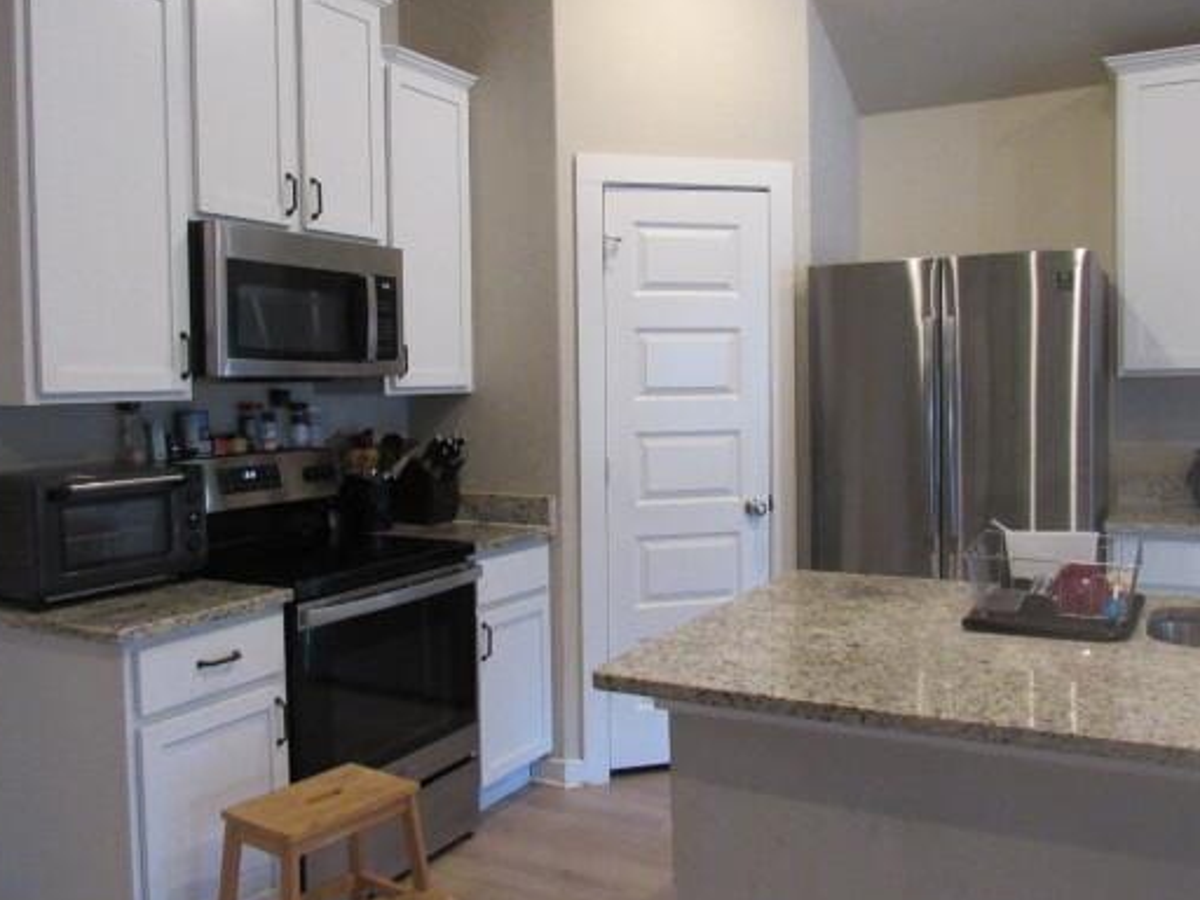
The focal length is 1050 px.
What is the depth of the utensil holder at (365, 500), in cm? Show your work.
Opposite edges: (366, 475), (366, 533)
True size ≈ 18.2 cm
Apparent size = 533 - 475 = 58 px
Distance = focal length * true size / apparent size = 1050 * 18.2 / 58 = 329.5 cm
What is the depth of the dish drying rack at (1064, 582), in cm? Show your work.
Opposite edges: (971, 580), (1144, 597)
True size ≈ 30.9 cm
Apparent size = sqrt((1144 - 971)^2 + (597 - 580)^2) = 174 px
Distance = focal length * true size / apparent size = 1050 * 30.9 / 174 = 186.5 cm
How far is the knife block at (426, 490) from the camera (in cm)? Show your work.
Opposite edges: (391, 495), (461, 495)
True size ≈ 22.9 cm
Apparent size = 461 - 391 = 70 px
Distance = focal length * true size / apparent size = 1050 * 22.9 / 70 = 343.5 cm
